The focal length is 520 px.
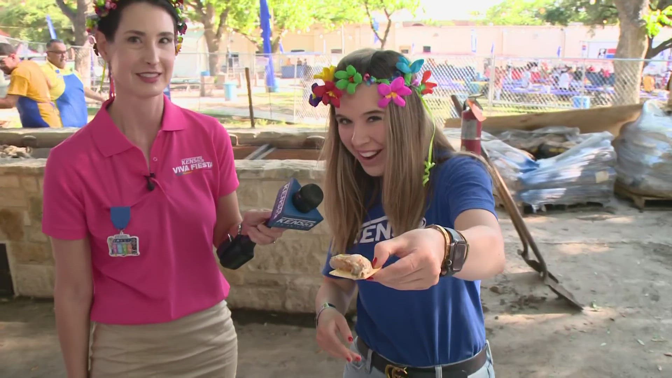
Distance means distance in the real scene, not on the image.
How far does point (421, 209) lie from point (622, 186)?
691 centimetres

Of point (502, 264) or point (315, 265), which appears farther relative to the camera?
point (315, 265)

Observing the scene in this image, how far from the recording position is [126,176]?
158cm

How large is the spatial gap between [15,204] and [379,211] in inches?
134

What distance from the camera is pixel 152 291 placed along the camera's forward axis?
1.61 m

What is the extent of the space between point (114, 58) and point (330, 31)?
120 feet

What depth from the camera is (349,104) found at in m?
1.56

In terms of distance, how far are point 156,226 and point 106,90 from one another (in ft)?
33.6

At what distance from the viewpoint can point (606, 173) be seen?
6809 millimetres

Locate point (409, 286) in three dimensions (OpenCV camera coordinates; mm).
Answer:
(153, 203, 1084)

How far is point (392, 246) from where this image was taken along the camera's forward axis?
1062 mm

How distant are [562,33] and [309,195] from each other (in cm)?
3637

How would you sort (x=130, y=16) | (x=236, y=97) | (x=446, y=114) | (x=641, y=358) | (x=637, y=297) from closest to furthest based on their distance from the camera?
(x=130, y=16)
(x=641, y=358)
(x=637, y=297)
(x=446, y=114)
(x=236, y=97)

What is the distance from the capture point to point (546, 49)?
34.7 m

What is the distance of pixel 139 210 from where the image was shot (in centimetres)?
157

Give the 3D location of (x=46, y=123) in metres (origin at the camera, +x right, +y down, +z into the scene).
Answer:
(-3.28, -0.75, 5.88)

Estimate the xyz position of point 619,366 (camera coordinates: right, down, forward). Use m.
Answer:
(1.83, 1.15, 3.35)

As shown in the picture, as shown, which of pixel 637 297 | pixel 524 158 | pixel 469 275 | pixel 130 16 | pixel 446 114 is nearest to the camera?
pixel 469 275

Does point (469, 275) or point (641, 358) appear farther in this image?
point (641, 358)

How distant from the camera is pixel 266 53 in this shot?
14.8 meters

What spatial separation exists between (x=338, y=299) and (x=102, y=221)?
781mm

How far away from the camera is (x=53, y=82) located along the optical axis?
5992 millimetres

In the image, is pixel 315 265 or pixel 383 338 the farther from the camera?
pixel 315 265
